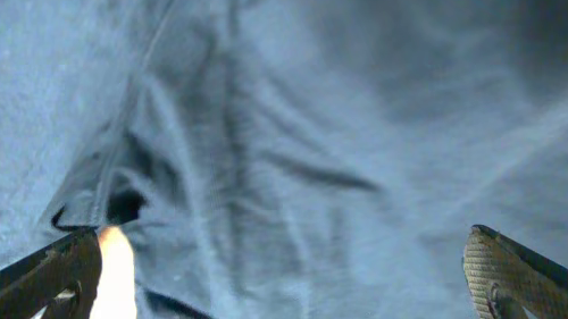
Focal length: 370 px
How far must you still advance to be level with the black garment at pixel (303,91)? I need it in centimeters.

11.4 centimeters.

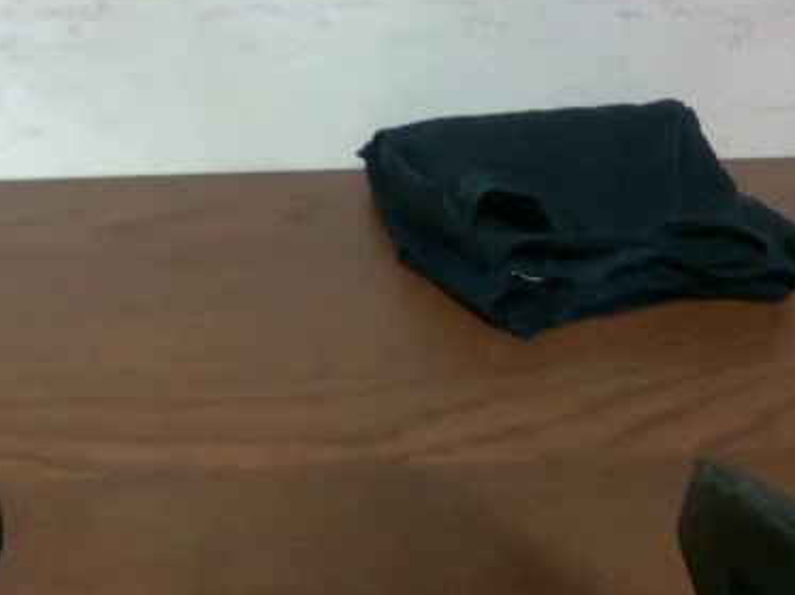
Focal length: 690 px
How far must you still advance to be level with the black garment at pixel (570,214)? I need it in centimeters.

35.0 centimeters.

